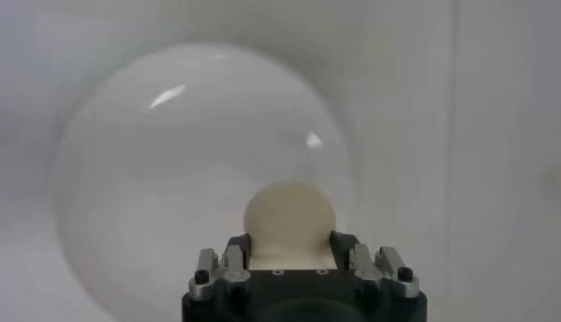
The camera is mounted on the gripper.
Prompt: Distance of the point at (x=16, y=44) from the lens?
1: 287 mm
2: 2742 mm
3: 608 mm
4: 1292 mm
Response: 1: 287 mm

Prompt: Please verify whether the lens is less than 500 mm from the point at (x=280, y=108).
1: No
2: Yes
Response: 2: Yes

Prompt: Is the point at (x=352, y=314) farther from the camera than the point at (x=335, y=44), or is it the other way around?
1: the point at (x=335, y=44)
2: the point at (x=352, y=314)
Response: 1: the point at (x=335, y=44)

Prompt: How far into the scene is the point at (x=119, y=201), counting from the camera?
1: 734 mm
2: 307 mm
3: 475 mm
Response: 2: 307 mm

Prompt: Judge whether the point at (x=67, y=69) lies more than 200 mm away from the camera.
1: Yes
2: No
Response: 1: Yes

